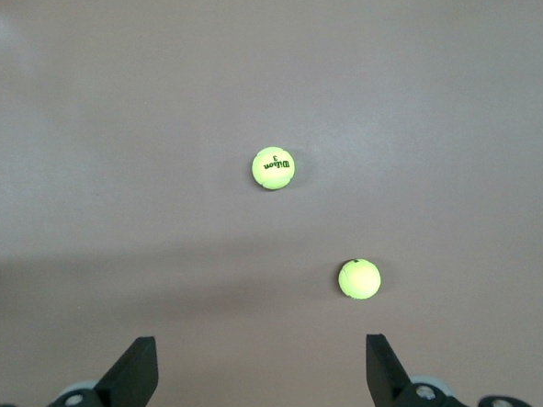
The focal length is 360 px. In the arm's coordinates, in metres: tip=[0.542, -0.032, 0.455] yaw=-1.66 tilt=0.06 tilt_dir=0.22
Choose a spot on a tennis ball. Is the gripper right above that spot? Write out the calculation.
Tennis ball: at (274, 166)
Spot straight below the gripper: (281, 230)
Error right in the image ≈ -0.009 m
Error up in the image ≈ 0.107 m
Image right, in the arm's axes = (cos(yaw), sin(yaw)) = (cos(-1.66), sin(-1.66)) = (-0.089, -0.996)
Image up, in the arm's axes = (-sin(yaw), cos(yaw)) = (0.996, -0.089)
Move = error right * image right + error up * image up = -0.009 * (-0.089, -0.996) + 0.107 * (0.996, -0.089) = (0.107, -0.001) m
New position = tip + move = (0.542, -0.032) + (0.107, -0.001) = (0.649, -0.033) m
Length of the move = sqrt(0.107^2 + (-0.001)^2) = 0.107 m
Lined up (within 0.02 m)? 0.107 >= 0.02, so no
